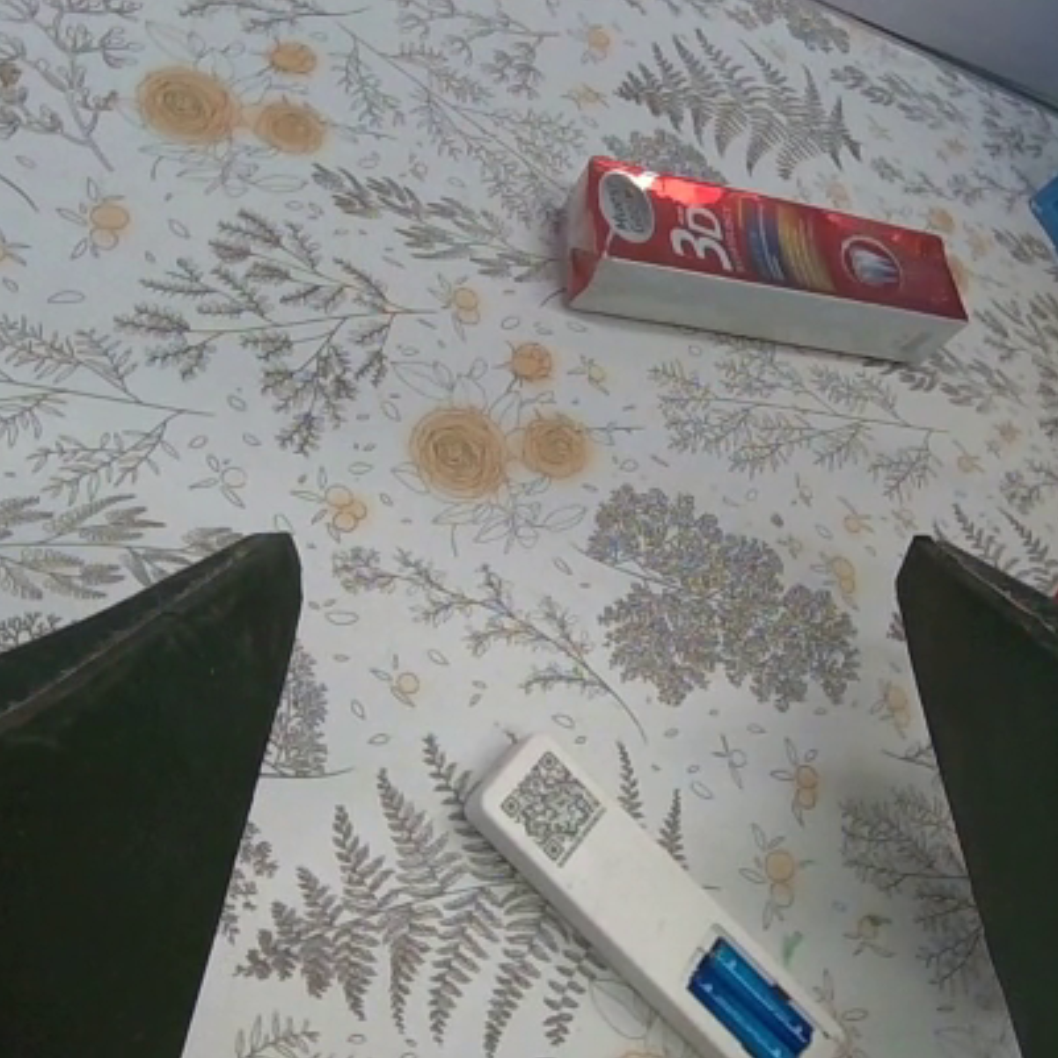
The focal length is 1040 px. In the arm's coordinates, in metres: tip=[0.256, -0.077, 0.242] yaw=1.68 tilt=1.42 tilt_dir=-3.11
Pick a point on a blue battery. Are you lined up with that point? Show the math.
Blue battery: pixel (745, 1025)
Going straight down, the gripper lands at: (292, 815)
Gap right in the image ~ 0.149 m
Gap up in the image ~ -0.058 m
Image right, in the arm's axes = (cos(yaw), sin(yaw)) = (cos(1.68), sin(1.68)) = (-0.109, 0.994)
Image up, in the arm's axes = (-sin(yaw), cos(yaw)) = (-0.994, -0.109)
Move = gap right * image right + gap up * image up = 0.149 * (-0.109, 0.994) + (-0.058) * (-0.994, -0.109) = (0.041, 0.154) m
Goal = tip + move = (0.256, -0.077) + (0.041, 0.154) = (0.297, 0.077) m
Distance to move = sqrt(0.041**2 + 0.154**2) = 0.159 m
Lined up (within 0.02 m)? 0.159 >= 0.02, so no
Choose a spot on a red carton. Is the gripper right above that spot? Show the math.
Red carton: pixel (674, 251)
Going straight down, the gripper lands at: (292, 815)
Gap right in the image ~ 0.117 m
Gap up in the image ~ 0.236 m
Image right, in the arm's axes = (cos(yaw), sin(yaw)) = (cos(1.68), sin(1.68)) = (-0.109, 0.994)
Image up, in the arm's axes = (-sin(yaw), cos(yaw)) = (-0.994, -0.109)
Move = gap right * image right + gap up * image up = 0.117 * (-0.109, 0.994) + 0.236 * (-0.994, -0.109) = (-0.247, 0.091) m
Goal = tip + move = (0.256, -0.077) + (-0.247, 0.091) = (0.009, 0.014) m
Distance to move = sqrt((-0.247)**2 + 0.091**2) = 0.263 m
Lined up (within 0.02 m)? 0.263 >= 0.02, so no
